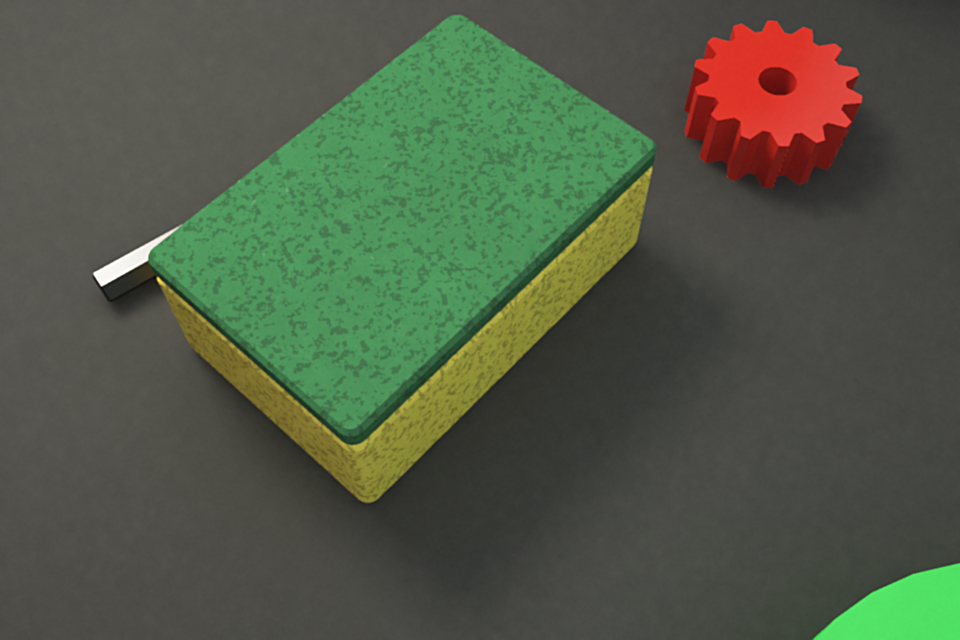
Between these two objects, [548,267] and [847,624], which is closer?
[847,624]

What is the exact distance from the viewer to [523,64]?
0.237 meters

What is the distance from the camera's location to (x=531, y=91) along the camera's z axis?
23.3cm

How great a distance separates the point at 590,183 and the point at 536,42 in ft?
0.280

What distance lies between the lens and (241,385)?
0.753 feet

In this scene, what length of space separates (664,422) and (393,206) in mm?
76

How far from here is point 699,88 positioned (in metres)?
0.261

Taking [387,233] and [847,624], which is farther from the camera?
[387,233]

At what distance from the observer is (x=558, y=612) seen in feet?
0.697

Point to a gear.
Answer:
(764, 119)

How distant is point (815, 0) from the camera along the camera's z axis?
29.9 cm

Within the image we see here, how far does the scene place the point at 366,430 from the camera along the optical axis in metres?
0.194

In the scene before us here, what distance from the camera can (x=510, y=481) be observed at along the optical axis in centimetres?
22.7

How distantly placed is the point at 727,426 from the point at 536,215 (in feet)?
0.210

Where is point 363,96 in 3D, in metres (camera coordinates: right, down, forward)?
(-0.026, -0.049, 0.233)

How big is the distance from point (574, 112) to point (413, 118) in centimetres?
3.5

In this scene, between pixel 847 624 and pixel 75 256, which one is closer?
pixel 847 624

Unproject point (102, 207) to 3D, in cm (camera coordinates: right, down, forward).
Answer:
(-9.4, -2.8, 26.3)
